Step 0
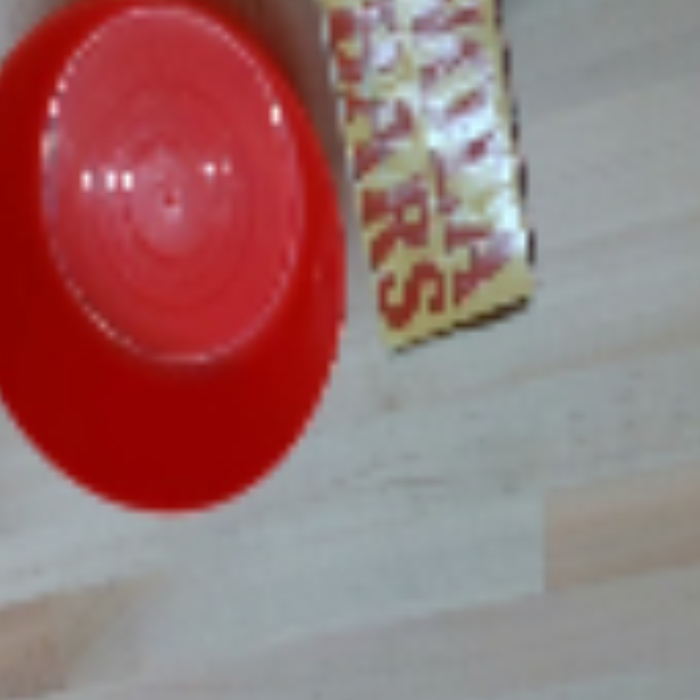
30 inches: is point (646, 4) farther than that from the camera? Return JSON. {"value": false}
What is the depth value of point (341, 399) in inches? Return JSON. {"value_in": 13.8}
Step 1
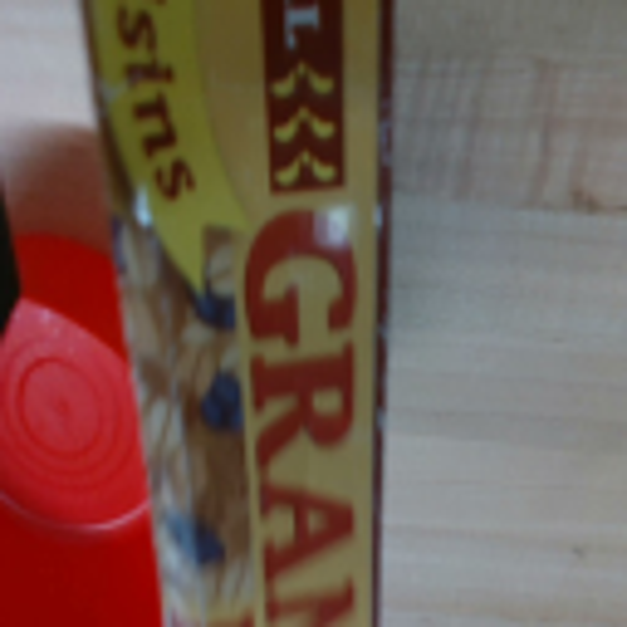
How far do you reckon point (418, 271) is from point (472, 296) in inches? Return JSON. {"value_in": 0.8}
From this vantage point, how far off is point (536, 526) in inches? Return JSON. {"value_in": 9.2}
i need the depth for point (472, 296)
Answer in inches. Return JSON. {"value_in": 7.8}
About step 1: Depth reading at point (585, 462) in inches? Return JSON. {"value_in": 8.8}
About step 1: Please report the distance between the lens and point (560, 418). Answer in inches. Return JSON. {"value_in": 8.5}
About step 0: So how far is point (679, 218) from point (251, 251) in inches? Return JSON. {"value_in": 5.4}
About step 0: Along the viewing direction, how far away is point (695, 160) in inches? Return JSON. {"value_in": 12.8}
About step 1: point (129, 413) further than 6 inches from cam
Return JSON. {"value": true}
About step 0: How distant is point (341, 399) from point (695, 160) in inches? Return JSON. {"value_in": 5.0}
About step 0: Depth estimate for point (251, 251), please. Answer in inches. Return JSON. {"value_in": 13.1}
